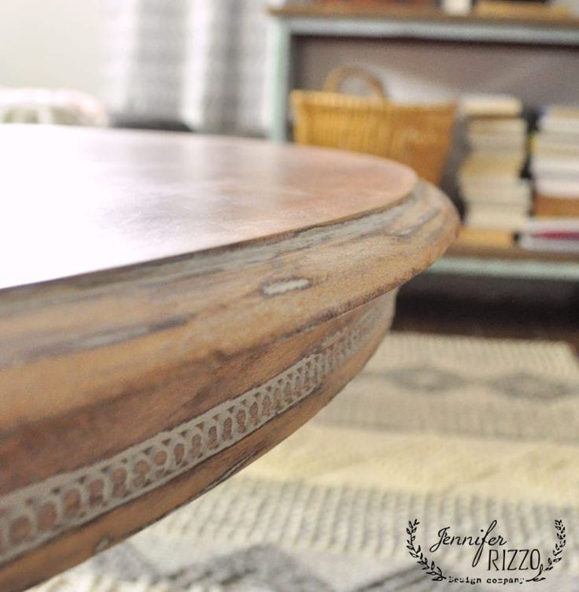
Quick check: the stack of books at pixel (495, 168) wider than 0.092 metres?
Yes

distance from camera to the stack of books at pixel (495, 168)?
2.90 metres

How far does the basket handle lie from the point of view of this shot?
2.93 metres

